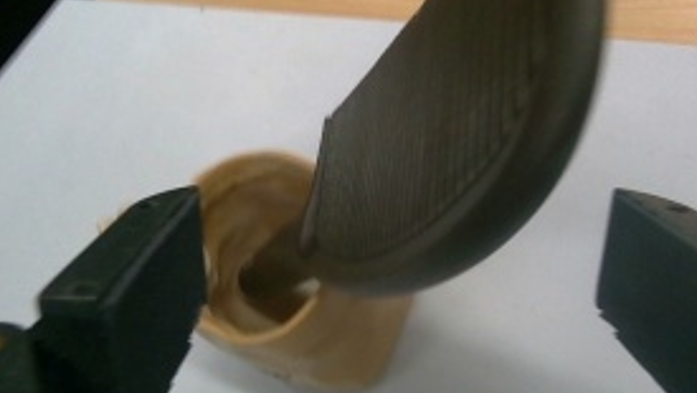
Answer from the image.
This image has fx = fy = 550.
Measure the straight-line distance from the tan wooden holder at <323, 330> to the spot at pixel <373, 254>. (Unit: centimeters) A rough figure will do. 8 centimeters
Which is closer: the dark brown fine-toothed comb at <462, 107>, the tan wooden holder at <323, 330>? the dark brown fine-toothed comb
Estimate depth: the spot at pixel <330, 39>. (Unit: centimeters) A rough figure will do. 34 centimeters
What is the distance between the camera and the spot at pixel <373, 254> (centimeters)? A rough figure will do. 10 centimeters
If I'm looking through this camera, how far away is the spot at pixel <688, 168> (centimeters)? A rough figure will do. 21 centimeters
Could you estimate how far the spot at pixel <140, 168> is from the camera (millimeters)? 348 millimeters
